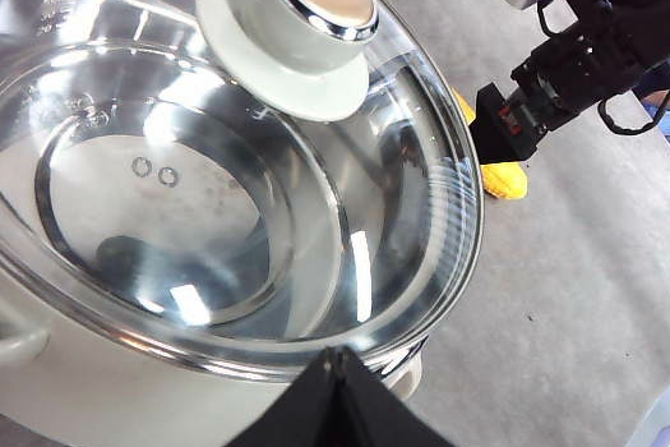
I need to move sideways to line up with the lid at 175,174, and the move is 87 mm left.
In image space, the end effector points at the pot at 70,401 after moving down.
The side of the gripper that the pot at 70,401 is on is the left.
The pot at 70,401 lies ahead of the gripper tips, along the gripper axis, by 52 mm.
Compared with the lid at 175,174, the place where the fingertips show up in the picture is lower.
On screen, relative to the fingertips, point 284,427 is lower.
